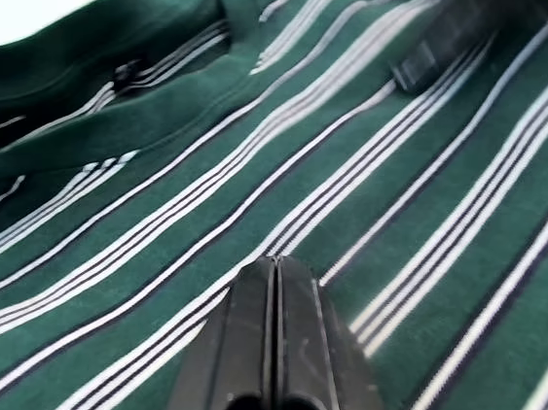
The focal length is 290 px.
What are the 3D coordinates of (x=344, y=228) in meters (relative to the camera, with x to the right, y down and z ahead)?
(0.025, 0.009, 0.104)

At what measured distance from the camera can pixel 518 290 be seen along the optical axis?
3.33 inches

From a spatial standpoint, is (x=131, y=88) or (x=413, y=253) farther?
(x=131, y=88)

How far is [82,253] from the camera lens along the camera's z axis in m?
0.122

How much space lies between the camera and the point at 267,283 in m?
0.074

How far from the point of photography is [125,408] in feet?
0.273

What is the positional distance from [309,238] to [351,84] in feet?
0.260

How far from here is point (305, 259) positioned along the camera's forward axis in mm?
101

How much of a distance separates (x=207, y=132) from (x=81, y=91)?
0.076 m

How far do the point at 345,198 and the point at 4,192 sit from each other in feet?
0.568

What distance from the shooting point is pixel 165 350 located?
0.091 meters

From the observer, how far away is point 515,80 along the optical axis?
11.6 centimetres

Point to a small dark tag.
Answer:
(123, 73)

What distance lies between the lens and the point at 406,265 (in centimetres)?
9.2

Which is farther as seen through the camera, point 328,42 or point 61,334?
point 328,42

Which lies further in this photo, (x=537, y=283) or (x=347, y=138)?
(x=347, y=138)

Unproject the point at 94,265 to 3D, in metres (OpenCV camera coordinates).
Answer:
(-0.073, 0.025, 0.117)

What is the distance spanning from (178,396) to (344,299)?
5.5 centimetres
